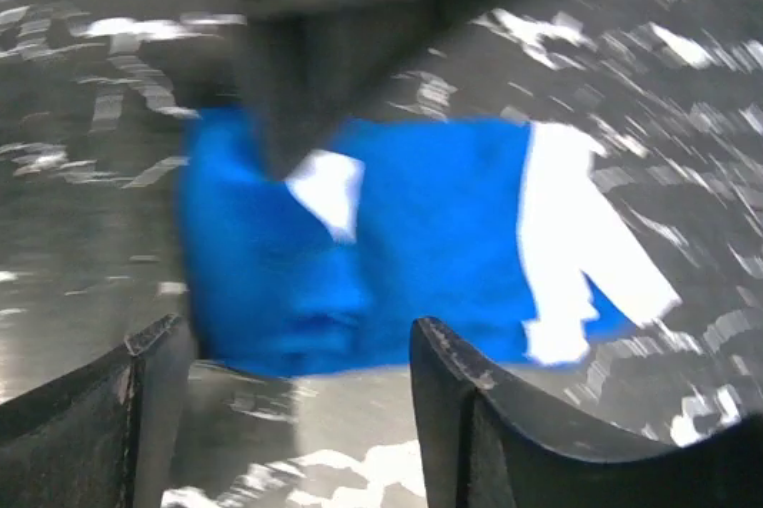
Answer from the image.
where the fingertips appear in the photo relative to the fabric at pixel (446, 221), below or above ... Below.
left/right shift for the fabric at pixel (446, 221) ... Right: 5.5 cm.
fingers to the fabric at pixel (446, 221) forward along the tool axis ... 8.3 cm.
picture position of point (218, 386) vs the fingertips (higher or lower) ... Lower.
